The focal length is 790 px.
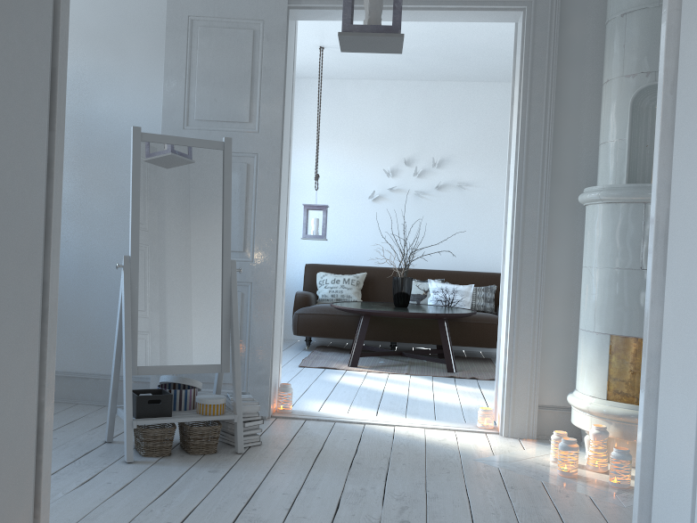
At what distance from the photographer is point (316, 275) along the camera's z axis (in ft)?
26.8

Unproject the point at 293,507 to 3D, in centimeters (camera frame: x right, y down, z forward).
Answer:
(-20, 92, 293)

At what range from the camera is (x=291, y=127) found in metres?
4.72

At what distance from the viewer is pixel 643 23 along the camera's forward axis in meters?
3.80

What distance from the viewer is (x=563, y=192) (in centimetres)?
434

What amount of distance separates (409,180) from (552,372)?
431cm

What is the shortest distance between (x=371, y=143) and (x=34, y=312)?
6.95 metres

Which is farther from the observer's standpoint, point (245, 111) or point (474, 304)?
point (474, 304)

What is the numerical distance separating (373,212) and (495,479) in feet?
17.0

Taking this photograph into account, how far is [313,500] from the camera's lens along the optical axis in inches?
119

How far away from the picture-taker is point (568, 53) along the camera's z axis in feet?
14.2

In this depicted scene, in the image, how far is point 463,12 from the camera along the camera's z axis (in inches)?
174

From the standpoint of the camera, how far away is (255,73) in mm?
4383

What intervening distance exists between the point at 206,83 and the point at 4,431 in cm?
310

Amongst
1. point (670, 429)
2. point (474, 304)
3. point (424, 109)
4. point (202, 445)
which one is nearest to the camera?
point (670, 429)

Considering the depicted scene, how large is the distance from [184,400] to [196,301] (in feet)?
1.54

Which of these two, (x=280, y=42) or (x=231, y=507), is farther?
(x=280, y=42)

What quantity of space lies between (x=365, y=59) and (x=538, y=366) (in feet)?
13.7

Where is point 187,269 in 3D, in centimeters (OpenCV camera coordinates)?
(-76, 4, 370)

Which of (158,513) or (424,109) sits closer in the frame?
(158,513)

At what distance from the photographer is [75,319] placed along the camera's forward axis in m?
4.60

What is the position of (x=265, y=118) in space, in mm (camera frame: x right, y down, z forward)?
(-463, -796, 4381)

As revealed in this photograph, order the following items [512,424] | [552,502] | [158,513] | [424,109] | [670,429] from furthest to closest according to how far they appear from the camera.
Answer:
[424,109], [512,424], [552,502], [158,513], [670,429]
